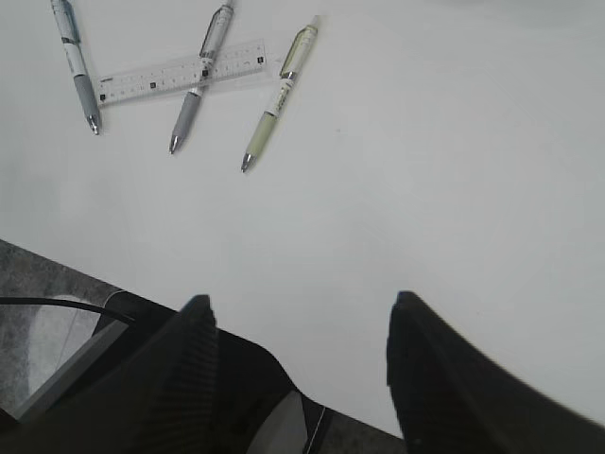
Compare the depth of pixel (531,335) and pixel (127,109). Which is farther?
pixel (127,109)

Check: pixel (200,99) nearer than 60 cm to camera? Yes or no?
yes

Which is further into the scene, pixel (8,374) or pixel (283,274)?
pixel (8,374)

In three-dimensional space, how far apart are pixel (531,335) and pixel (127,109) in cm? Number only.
38.6

